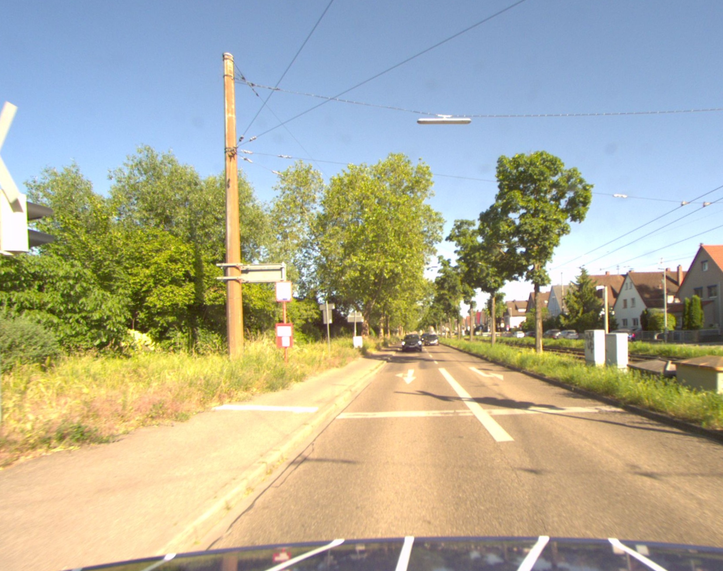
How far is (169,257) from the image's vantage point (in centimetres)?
1743

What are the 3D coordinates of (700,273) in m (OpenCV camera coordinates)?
(35.95, -1.41, 38.50)

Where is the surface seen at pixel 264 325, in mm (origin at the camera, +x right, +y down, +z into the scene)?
(-6556, 2955, 28855)

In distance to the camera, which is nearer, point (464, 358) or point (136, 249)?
point (136, 249)

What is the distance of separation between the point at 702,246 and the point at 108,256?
49556 mm

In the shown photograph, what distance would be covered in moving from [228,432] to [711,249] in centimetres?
4910

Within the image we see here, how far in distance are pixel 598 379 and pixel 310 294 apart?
33.7 meters

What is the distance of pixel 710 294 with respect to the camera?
121 feet

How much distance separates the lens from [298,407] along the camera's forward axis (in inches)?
343

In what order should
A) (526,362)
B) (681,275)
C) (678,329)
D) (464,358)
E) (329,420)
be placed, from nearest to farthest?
(329,420)
(526,362)
(464,358)
(678,329)
(681,275)

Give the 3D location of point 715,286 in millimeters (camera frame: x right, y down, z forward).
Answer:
(35575, -89, 36079)

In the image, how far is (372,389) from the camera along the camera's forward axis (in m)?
12.1

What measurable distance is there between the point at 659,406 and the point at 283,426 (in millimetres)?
6547

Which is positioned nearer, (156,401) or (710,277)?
(156,401)

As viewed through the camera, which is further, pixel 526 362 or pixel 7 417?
pixel 526 362

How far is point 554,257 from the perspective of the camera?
49.2 feet

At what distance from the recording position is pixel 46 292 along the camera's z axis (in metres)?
15.8

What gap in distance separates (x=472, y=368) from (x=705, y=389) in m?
11.4

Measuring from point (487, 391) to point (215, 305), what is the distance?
12.4m

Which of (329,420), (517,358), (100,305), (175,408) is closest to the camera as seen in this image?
(175,408)

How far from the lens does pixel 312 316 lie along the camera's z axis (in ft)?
117

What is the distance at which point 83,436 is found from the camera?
16.8 feet

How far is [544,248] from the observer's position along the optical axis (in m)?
14.6
